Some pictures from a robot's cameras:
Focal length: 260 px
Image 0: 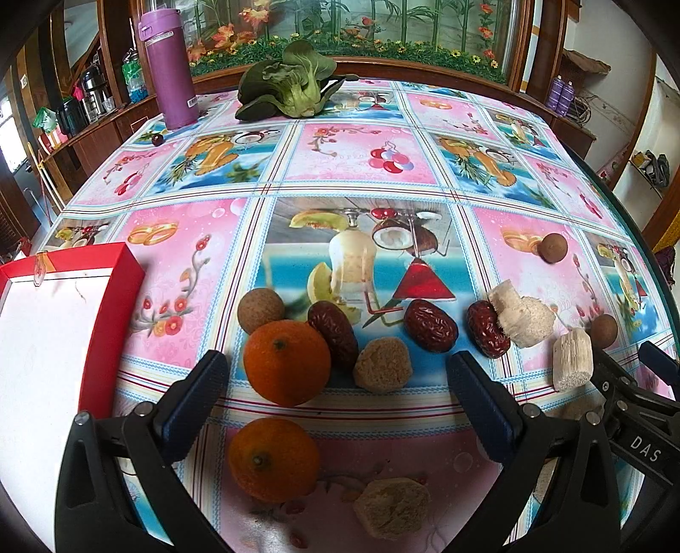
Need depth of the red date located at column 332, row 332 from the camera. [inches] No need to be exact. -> 4
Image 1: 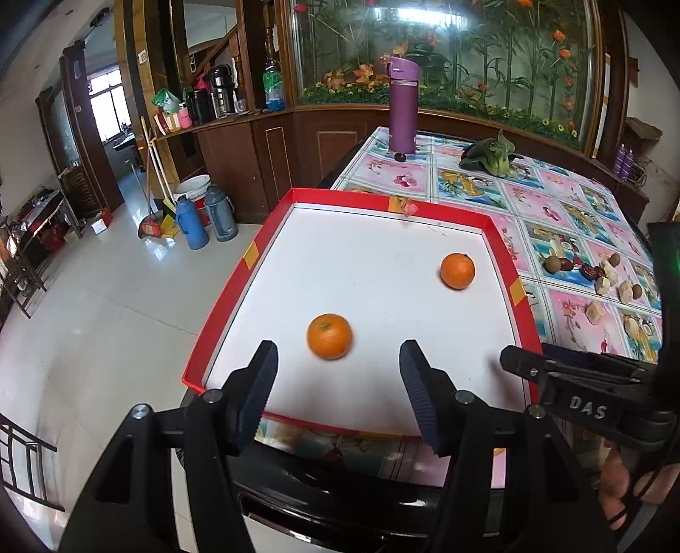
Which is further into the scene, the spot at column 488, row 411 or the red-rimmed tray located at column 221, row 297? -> red-rimmed tray located at column 221, row 297
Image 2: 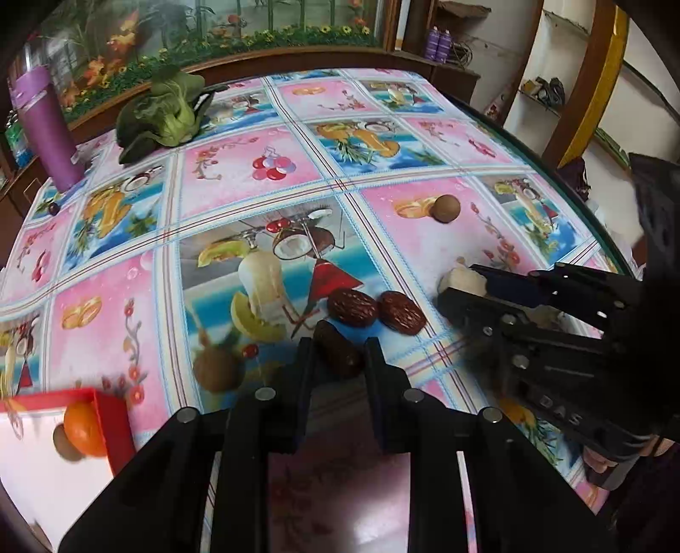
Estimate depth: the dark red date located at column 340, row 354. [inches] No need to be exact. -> 5
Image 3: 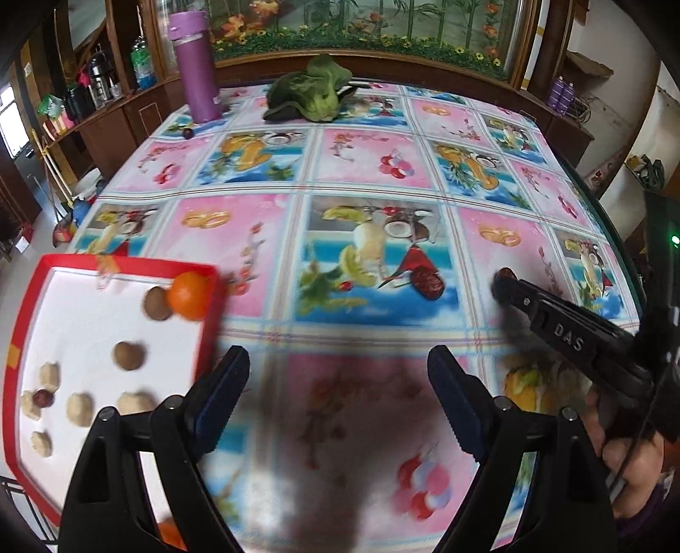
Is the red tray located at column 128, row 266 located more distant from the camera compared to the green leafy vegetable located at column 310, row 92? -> no
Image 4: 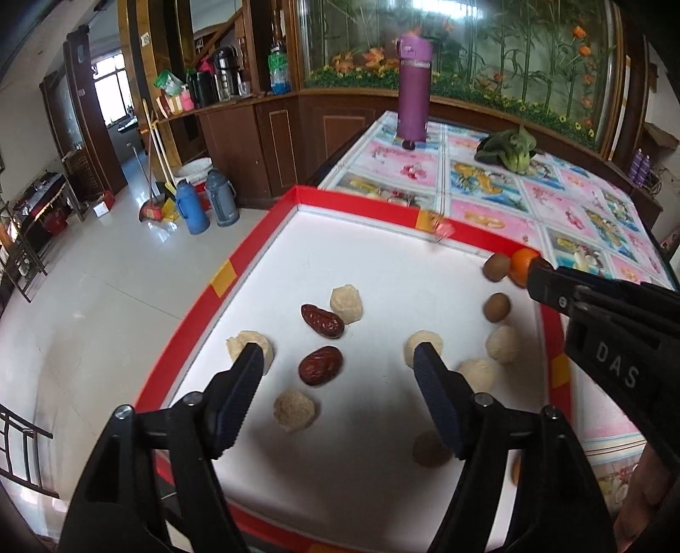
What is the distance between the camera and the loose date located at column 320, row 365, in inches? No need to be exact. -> 6
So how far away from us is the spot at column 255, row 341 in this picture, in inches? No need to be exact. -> 6
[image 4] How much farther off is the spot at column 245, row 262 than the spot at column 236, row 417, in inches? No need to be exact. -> 5
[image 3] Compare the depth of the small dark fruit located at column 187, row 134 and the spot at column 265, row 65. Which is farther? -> spot at column 265, row 65
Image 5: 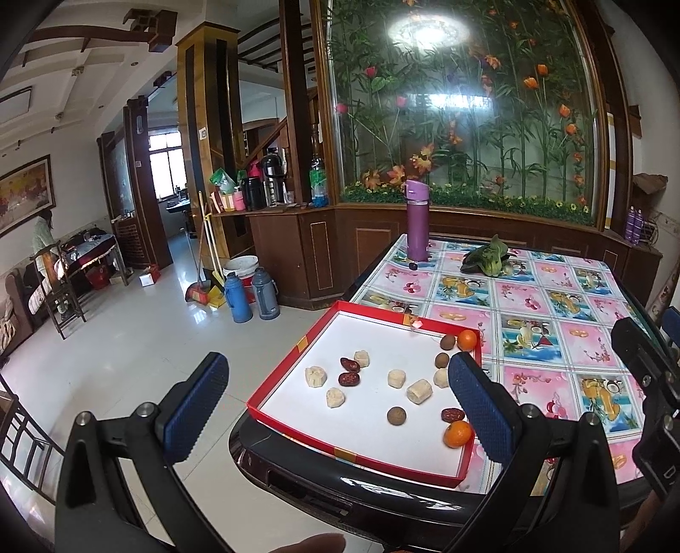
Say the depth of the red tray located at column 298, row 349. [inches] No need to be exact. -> 15
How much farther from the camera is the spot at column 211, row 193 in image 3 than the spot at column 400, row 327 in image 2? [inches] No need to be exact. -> 4
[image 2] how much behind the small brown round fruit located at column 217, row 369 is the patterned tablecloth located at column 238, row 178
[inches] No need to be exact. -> 3
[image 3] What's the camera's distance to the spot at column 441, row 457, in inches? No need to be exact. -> 5
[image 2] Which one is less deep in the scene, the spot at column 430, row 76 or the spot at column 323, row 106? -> spot at column 323, row 106
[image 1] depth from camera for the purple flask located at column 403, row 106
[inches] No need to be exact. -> 18
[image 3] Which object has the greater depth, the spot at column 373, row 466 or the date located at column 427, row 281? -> date located at column 427, row 281
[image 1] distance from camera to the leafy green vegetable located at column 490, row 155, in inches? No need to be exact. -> 16
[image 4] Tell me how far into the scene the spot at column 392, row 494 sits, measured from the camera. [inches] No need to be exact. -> 4
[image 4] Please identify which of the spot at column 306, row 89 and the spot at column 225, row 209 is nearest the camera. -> spot at column 306, row 89
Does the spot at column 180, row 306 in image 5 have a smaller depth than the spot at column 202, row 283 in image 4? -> no
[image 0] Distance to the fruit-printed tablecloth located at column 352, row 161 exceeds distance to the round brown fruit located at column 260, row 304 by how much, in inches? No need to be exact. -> 4
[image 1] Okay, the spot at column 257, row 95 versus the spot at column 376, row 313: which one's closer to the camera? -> spot at column 376, row 313
